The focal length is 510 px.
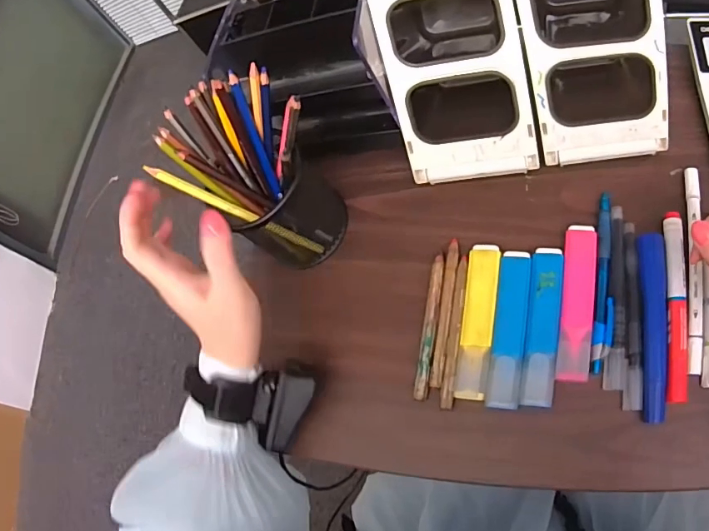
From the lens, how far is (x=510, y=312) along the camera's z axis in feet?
1.197

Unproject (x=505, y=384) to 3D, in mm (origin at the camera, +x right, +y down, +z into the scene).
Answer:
(107, 86, 348)

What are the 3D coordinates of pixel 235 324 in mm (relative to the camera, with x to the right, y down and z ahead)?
(-79, 39, 332)

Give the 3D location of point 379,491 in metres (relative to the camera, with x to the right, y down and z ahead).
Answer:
(0.025, 0.260, 0.547)

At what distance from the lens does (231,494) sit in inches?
12.92

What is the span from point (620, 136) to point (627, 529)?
0.388 metres

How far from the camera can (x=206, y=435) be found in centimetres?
34.6

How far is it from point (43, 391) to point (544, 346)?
1.736m

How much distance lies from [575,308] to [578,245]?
0.164ft

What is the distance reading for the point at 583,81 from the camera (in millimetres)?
390

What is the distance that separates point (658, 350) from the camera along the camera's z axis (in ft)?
1.014

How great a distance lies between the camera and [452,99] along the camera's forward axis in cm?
46.7

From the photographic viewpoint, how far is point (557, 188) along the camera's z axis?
391 millimetres

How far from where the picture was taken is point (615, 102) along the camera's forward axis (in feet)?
1.149

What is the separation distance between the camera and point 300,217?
0.449 m
